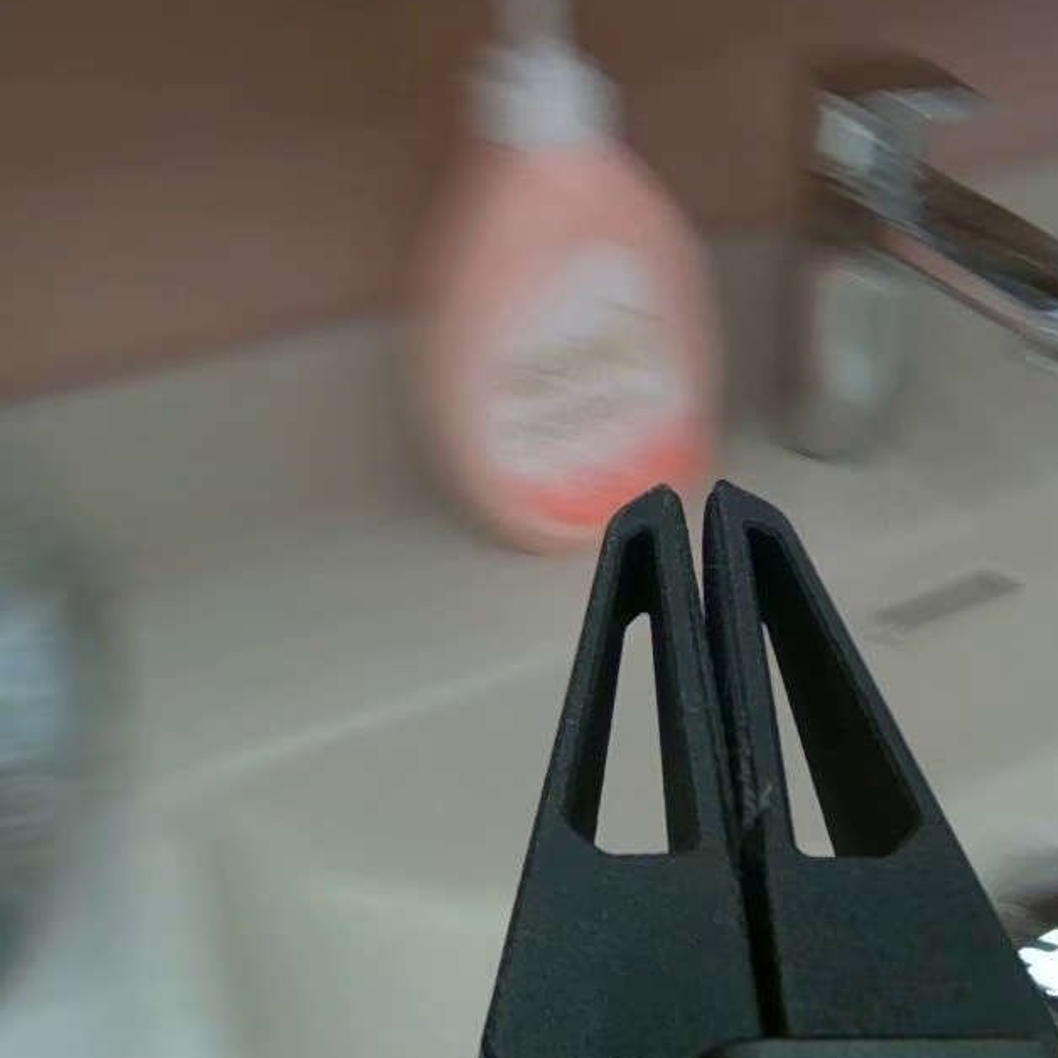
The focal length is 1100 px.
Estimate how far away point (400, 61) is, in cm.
37.8
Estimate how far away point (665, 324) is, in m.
0.39
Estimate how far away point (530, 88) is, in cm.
33.4
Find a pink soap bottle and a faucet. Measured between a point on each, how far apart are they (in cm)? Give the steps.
Pink soap bottle: at (567, 373), depth ≈ 37.8 cm
Faucet: at (898, 230), depth ≈ 37.3 cm
Difference across the image ≈ 12.3 cm
Depth difference = 37.8 − 37.3 = 0.5 cm
Distance = √(difference across the image² + depth difference²) = √(12.3² + 0.5²) = 12.3 cm
